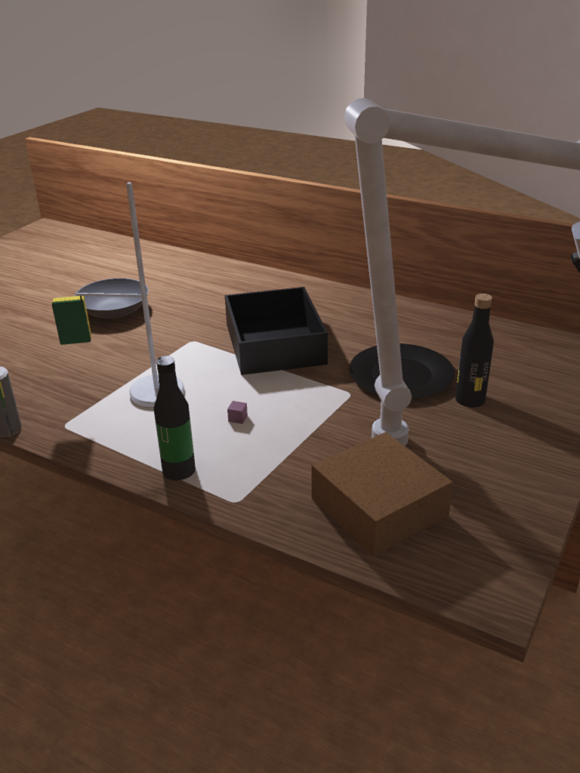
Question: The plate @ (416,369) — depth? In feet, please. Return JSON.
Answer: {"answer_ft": 5.4}

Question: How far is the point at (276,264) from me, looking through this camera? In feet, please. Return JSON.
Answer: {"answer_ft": 6.9}

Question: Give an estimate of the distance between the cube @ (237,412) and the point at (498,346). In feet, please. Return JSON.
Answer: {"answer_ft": 2.1}

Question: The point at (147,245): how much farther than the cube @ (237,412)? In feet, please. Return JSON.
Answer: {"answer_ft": 2.6}

